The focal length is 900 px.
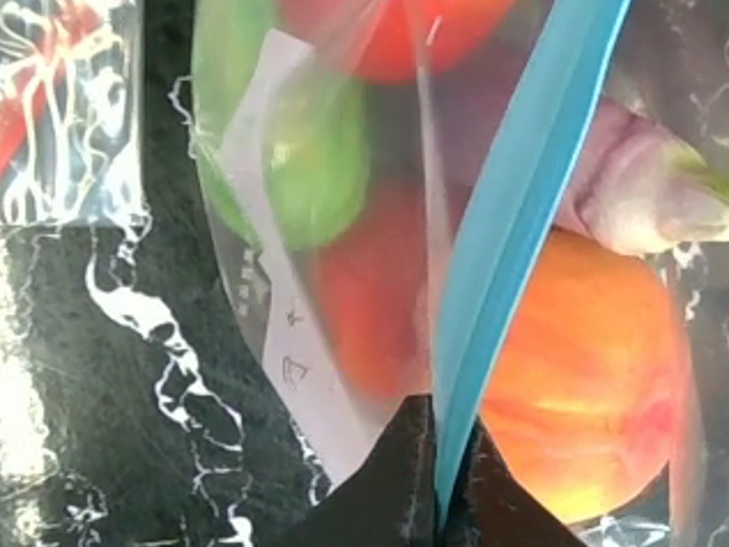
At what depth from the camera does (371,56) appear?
0.233 meters

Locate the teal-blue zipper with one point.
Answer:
(548,180)

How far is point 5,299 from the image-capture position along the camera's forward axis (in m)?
0.315

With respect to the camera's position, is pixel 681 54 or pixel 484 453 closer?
pixel 484 453

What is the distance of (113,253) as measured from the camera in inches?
12.56

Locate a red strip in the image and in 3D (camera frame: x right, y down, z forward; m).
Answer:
(17,127), at (-0.111, -0.047, 0.301)

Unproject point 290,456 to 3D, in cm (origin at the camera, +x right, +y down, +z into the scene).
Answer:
(-2.8, 7.2, 35.4)

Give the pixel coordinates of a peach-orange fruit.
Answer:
[580,380]

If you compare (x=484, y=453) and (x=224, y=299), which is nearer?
(x=484, y=453)

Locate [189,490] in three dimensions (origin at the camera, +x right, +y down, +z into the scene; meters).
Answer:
(-0.066, 0.083, 0.348)

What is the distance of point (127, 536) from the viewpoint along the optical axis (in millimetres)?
347

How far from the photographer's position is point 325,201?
0.236m

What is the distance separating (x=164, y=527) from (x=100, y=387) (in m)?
0.063

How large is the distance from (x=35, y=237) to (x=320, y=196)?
0.409 feet

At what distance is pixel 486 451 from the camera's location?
118 millimetres

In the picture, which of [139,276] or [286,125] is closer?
[286,125]

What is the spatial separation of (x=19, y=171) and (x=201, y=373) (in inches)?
3.66

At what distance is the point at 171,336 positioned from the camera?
33.1 centimetres

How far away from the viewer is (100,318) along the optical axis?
1.062 feet

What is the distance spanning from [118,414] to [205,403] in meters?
0.031
